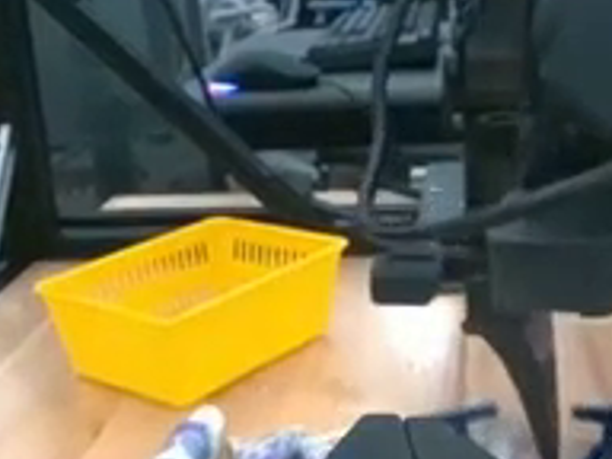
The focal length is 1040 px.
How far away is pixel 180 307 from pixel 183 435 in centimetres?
19.5

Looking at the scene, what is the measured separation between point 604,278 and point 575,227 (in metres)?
0.02

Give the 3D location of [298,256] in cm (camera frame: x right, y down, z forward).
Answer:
(-0.4, 1.8, 63.8)

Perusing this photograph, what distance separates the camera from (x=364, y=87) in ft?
3.58

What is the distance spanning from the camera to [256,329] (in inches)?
22.38

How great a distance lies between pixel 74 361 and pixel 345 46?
69.3 centimetres

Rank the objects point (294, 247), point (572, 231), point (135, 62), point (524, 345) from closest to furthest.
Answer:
1. point (572, 231)
2. point (524, 345)
3. point (294, 247)
4. point (135, 62)

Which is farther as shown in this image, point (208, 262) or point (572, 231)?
point (208, 262)

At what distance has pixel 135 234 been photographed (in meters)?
0.81

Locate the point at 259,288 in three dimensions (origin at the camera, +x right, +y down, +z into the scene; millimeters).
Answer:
(-25, 33, 560)

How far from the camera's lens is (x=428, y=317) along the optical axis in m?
0.64

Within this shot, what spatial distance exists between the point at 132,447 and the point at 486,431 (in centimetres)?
17.4

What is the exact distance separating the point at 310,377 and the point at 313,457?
0.411 feet

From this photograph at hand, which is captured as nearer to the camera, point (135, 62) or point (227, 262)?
point (227, 262)

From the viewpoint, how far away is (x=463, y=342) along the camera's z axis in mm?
600

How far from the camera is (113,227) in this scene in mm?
842

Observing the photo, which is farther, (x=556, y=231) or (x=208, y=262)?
(x=208, y=262)

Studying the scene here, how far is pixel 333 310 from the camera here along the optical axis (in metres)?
0.67

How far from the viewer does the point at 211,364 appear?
0.55m

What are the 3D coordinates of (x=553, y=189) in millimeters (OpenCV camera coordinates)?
(87, -14, 362)

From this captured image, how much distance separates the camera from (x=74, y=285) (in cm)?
59.6

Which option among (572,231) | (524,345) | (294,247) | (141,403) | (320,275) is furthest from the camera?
(294,247)

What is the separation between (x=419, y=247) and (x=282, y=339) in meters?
0.15
